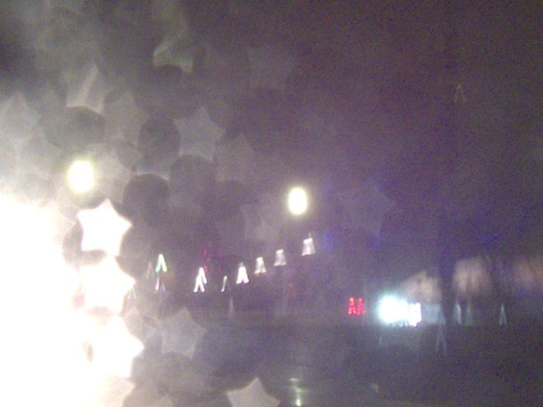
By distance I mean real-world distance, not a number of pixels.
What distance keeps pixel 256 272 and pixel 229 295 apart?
11.9 feet

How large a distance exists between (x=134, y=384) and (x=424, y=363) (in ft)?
22.7

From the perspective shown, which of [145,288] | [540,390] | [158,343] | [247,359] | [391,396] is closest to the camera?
[391,396]

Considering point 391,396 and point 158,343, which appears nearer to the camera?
point 391,396

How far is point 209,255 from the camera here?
228 ft

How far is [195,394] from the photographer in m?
10.9

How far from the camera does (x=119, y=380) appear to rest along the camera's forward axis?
12405 mm

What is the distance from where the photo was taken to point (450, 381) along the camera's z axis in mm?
13409

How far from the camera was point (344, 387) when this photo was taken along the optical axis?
12.2m

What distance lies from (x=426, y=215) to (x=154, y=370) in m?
7.00

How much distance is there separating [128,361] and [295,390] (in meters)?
5.82

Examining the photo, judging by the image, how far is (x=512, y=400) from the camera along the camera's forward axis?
35.3ft

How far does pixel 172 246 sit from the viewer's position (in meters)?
69.6

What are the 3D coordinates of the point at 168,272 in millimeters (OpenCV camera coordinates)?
(-9653, 6132, 69123)

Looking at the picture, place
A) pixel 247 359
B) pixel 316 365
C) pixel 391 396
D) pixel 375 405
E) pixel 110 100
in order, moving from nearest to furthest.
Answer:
pixel 110 100 → pixel 375 405 → pixel 391 396 → pixel 316 365 → pixel 247 359

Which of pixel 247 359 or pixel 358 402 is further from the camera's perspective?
pixel 247 359

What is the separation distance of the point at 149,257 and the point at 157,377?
56.9 m

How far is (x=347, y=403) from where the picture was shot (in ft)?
34.1

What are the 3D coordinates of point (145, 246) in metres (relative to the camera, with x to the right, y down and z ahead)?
(-11.70, 3.80, 68.72)

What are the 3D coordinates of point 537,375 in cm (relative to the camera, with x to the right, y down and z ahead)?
(467, 303, 1427)

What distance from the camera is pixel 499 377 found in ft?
45.6

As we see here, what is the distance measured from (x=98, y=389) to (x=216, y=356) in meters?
6.40
